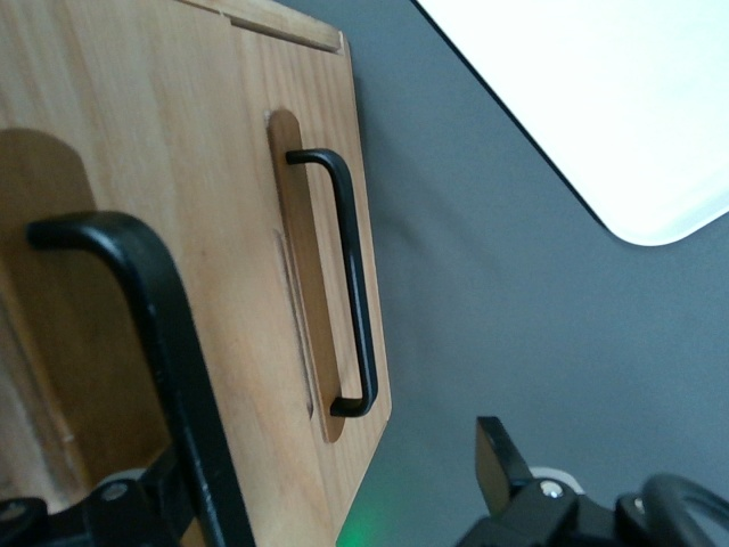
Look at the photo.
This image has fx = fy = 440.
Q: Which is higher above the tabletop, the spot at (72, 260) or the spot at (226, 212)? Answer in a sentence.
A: Of the spot at (72, 260) and the spot at (226, 212), the spot at (72, 260) is higher.
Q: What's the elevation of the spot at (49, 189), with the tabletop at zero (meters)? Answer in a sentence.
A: Relative to the tabletop, the height of the spot at (49, 189) is 0.270 meters.
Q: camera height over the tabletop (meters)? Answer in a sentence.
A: The lens's height over the tabletop is 0.351 meters.
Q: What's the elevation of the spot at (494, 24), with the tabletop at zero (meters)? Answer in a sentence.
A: Relative to the tabletop, the height of the spot at (494, 24) is 0.000 meters.
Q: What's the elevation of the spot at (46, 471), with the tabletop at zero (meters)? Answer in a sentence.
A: Measured up from the tabletop, the spot at (46, 471) is at 0.297 meters.
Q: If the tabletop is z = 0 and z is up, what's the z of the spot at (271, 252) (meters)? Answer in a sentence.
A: Relative to the tabletop, the height of the spot at (271, 252) is 0.165 meters.
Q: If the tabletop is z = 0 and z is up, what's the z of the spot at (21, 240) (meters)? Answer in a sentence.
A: Measured up from the tabletop, the spot at (21, 240) is at 0.282 meters.
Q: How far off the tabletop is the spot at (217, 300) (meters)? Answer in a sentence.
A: Relative to the tabletop, the height of the spot at (217, 300) is 0.214 meters.
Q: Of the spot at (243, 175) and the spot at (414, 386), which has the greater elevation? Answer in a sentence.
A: Of the spot at (243, 175) and the spot at (414, 386), the spot at (243, 175) is higher.
